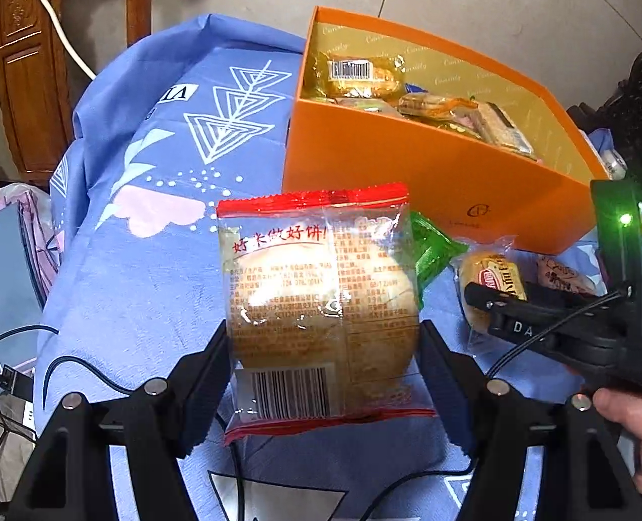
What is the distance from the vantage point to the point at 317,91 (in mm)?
324

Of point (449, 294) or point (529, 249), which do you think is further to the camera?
point (529, 249)

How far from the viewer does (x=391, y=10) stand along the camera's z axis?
357 mm

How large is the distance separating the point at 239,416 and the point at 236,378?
14mm

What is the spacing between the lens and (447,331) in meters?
0.238

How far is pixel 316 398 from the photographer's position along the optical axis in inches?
4.07

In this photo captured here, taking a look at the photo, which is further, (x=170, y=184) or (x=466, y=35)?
(x=466, y=35)

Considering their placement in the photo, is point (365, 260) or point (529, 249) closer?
point (365, 260)

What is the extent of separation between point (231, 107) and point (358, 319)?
0.313 meters

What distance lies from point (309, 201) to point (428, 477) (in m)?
0.211

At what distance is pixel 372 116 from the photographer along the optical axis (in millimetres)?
164

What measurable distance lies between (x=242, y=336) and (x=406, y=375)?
6.2 cm

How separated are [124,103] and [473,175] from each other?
1.284 ft

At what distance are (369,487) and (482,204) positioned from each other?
0.234 meters

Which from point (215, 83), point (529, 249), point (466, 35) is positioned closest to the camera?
point (529, 249)

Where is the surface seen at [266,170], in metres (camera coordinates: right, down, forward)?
(-0.052, -0.085, 0.282)

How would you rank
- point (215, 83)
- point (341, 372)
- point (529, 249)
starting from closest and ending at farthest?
point (341, 372) < point (529, 249) < point (215, 83)

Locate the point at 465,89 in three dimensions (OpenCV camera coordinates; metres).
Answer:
(0.193, -0.228, 0.338)

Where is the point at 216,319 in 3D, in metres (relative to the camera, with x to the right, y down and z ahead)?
(-0.075, 0.043, 0.212)

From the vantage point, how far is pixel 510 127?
26.6 cm

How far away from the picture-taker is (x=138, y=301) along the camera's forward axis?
0.205 m

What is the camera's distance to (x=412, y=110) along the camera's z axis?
26.0 cm

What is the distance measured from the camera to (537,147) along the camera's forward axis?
0.336m
